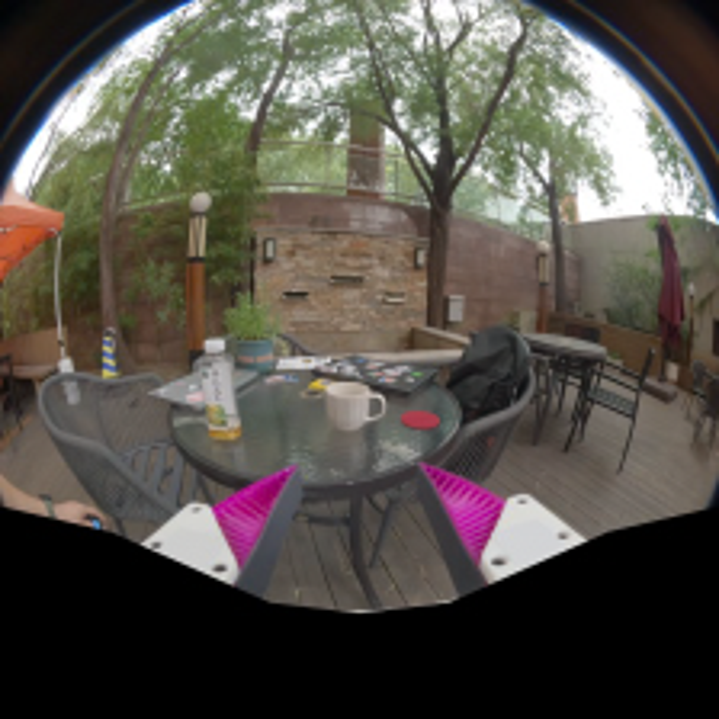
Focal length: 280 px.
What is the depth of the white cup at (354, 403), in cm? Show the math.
Physical size ~ 9.2 cm
Edge pixels: (354, 383), (354, 428)
Size in the image = 428 - 383 = 45 px
Depth = focal length * physical size / size in the image = 280 * 9.2 / 45 = 57.2 cm
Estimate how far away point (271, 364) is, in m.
0.880
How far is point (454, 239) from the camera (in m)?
4.145
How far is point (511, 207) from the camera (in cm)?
428.8
